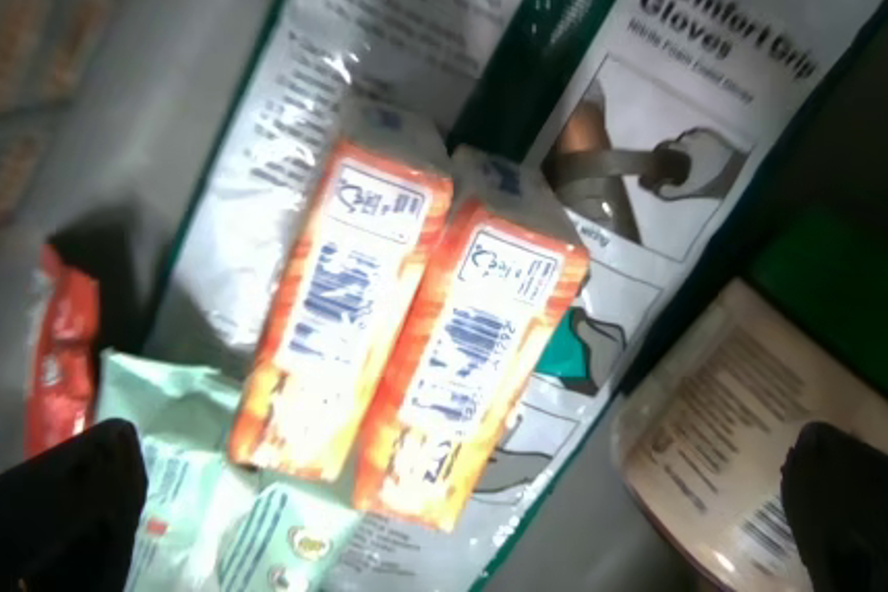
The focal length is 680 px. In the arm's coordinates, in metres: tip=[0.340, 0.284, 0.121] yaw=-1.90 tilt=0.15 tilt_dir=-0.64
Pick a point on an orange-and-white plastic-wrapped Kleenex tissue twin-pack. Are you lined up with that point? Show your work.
Orange-and-white plastic-wrapped Kleenex tissue twin-pack: pixel (377, 216)
Going straight down, the gripper lands at: (444, 334)
Error right in the picture ≈ -0.013 m
Error up in the picture ≈ 0.024 m
Picture right, in the arm's axes = (cos(yaw), sin(yaw)) = (cos(-1.90), sin(-1.90)) = (-0.323, -0.946)
Picture up, in the arm's axes = (-sin(yaw), cos(yaw)) = (0.946, -0.323)
Move = error right · picture right + error up · picture up = -0.013 · (-0.323, -0.946) + 0.024 · (0.946, -0.323) = (0.027, 0.005) m
Target = tip + move = (0.340, 0.284) + (0.027, 0.005) = (0.367, 0.289) m
Distance to move = √(0.027² + 0.005²) = 0.027 m
Lined up (within 0.02 m)? 0.027 ≥ 0.02, so no
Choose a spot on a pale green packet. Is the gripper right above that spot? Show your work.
Pale green packet: pixel (243, 530)
Going straight down, the gripper lands at: (444, 334)
Error right in the picture ≈ -0.054 m
Error up in the picture ≈ -0.076 m
Picture right, in the arm's axes = (cos(yaw), sin(yaw)) = (cos(-1.90), sin(-1.90)) = (-0.323, -0.946)
Picture up, in the arm's axes = (-sin(yaw), cos(yaw)) = (0.946, -0.323)
Move = error right · picture right + error up · picture up = -0.054 · (-0.323, -0.946) + (-0.076) · (0.946, -0.323) = (-0.054, 0.076) m
Target = tip + move = (0.340, 0.284) + (-0.054, 0.076) = (0.286, 0.360) m
Distance to move = √((-0.054)² + 0.076²) = 0.093 m
Lined up (within 0.02 m)? 0.093 ≥ 0.02, so no
